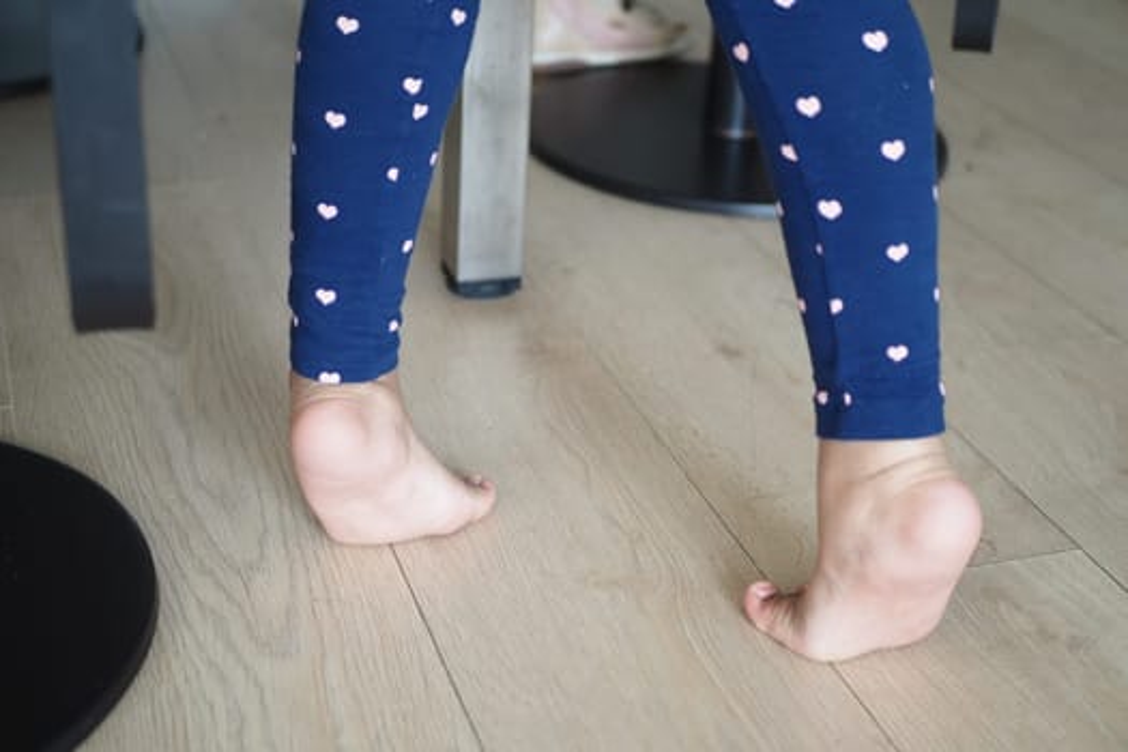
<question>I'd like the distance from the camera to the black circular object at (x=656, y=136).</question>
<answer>It's about 246.3 cm away.</answer>
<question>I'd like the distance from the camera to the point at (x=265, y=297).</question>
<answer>It's about 210.8 cm away.</answer>
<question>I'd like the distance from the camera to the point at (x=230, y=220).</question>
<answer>It's about 226.2 cm away.</answer>
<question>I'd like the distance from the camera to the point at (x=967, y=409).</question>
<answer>It's about 197.6 cm away.</answer>
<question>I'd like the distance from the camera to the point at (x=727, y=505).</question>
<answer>It's about 182.9 cm away.</answer>
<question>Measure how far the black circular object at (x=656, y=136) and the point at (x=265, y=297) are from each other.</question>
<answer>Close to 52.8 cm.</answer>
